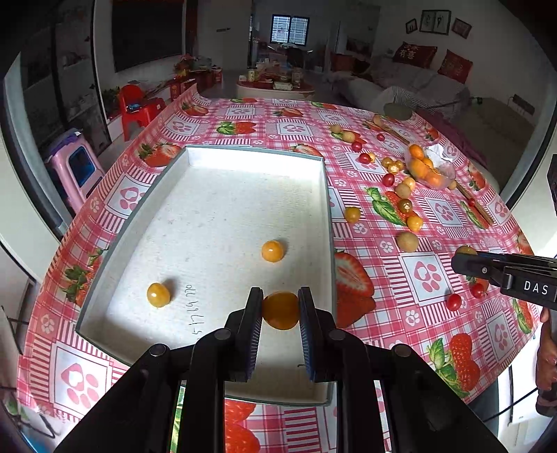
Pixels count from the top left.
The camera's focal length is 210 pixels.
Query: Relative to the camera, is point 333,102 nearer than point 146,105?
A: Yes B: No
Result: B
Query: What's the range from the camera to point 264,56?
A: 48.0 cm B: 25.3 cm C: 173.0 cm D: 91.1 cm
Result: C
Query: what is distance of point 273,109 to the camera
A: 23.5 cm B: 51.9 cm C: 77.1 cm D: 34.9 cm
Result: B
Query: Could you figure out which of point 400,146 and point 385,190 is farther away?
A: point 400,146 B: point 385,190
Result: A
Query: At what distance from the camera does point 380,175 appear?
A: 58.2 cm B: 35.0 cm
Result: B
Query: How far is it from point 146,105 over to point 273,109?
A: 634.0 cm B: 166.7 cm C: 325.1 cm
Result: B
